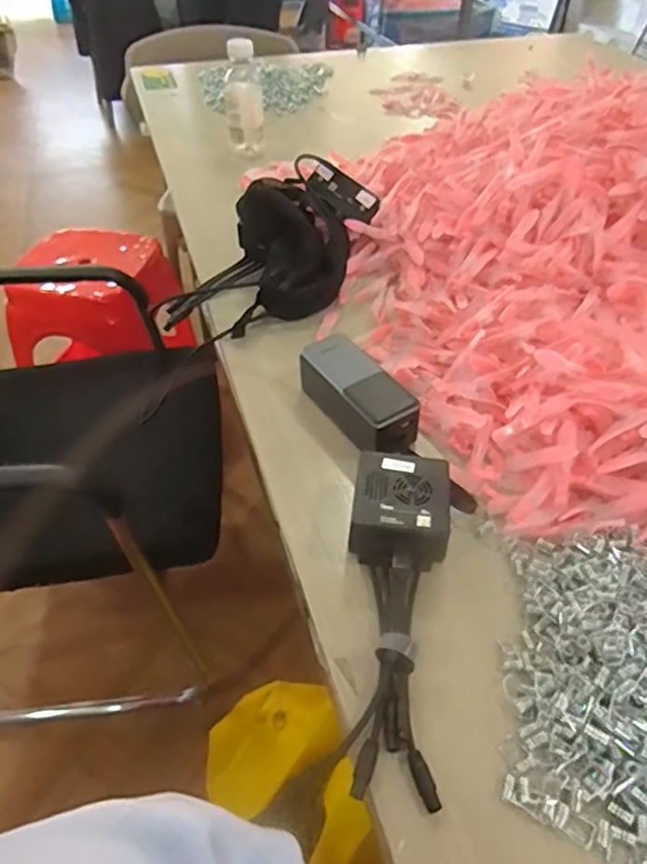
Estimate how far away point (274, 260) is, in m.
0.702
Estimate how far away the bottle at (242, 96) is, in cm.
101.2
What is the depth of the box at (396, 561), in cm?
42.9
